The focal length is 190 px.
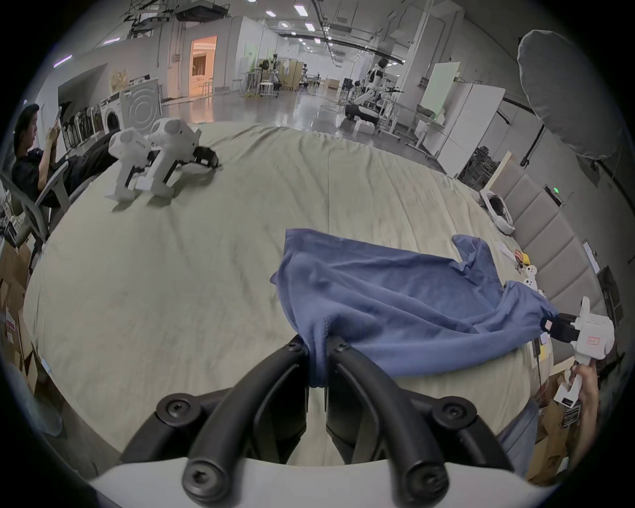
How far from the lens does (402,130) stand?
143.46 inches

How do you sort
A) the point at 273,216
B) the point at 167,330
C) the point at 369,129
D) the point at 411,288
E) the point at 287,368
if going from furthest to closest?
1. the point at 369,129
2. the point at 273,216
3. the point at 411,288
4. the point at 167,330
5. the point at 287,368

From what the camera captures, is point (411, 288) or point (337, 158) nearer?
point (411, 288)

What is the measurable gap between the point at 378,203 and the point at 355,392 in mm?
474

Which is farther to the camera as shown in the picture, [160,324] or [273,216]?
[273,216]

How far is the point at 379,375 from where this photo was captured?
64 mm

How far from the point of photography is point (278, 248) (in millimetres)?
315

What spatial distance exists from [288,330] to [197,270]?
0.570ft

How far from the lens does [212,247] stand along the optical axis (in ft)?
0.955

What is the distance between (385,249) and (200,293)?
1.074ft

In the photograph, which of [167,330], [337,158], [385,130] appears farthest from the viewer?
[385,130]

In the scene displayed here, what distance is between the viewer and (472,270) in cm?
36.3

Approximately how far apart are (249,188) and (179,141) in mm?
212

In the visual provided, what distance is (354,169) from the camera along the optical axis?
0.566 meters

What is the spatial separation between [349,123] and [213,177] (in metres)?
3.566

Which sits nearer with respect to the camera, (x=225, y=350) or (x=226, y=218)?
(x=225, y=350)

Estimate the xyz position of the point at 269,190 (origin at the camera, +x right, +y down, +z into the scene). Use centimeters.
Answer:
(-11.0, -14.8, 40.7)

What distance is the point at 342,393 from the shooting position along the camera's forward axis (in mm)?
69

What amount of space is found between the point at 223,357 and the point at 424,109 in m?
4.120

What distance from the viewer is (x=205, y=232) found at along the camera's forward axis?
0.306 metres

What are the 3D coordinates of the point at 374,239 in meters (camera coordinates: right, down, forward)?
(0.117, -0.031, 0.377)

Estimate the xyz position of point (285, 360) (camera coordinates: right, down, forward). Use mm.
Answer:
(-14, 48, 77)

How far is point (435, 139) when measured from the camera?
2.754 meters
